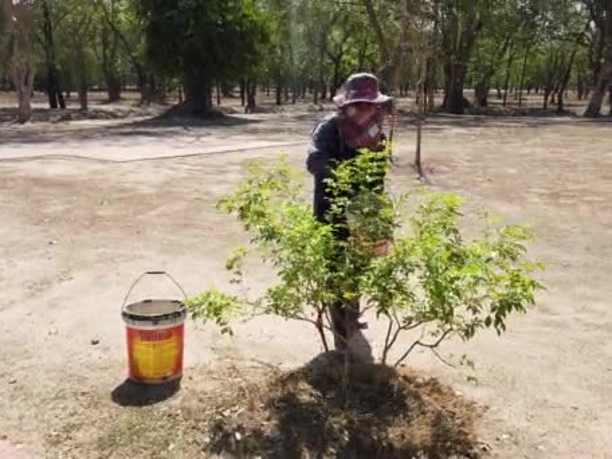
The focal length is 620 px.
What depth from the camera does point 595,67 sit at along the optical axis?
111 ft

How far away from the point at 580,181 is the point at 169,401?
8918 millimetres

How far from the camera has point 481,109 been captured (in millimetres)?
35613

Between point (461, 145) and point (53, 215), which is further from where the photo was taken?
point (461, 145)

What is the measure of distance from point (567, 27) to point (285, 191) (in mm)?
36613

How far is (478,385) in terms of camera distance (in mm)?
3398

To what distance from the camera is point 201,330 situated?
4.11m

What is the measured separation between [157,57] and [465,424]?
23.8m

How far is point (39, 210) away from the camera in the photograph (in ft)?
24.8

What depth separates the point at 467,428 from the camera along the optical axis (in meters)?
2.89

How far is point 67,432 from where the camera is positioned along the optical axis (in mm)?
2893

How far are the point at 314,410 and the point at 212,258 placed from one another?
9.85 ft

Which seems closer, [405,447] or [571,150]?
[405,447]

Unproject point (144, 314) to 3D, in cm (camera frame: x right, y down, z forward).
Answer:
(-85, 45, 329)

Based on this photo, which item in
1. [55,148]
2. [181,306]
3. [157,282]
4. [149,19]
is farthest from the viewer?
[149,19]

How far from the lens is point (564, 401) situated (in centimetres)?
324

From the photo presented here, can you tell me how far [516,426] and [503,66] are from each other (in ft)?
150

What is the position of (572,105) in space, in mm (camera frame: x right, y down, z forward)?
(21073, -9821, 49214)

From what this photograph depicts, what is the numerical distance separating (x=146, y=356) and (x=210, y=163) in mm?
8940

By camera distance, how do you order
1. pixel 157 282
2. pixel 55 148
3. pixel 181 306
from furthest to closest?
1. pixel 55 148
2. pixel 157 282
3. pixel 181 306

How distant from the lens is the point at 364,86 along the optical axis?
311 centimetres

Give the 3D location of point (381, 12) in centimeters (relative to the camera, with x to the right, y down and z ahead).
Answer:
(264, -754, 2171)

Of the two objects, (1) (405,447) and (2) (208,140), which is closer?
(1) (405,447)
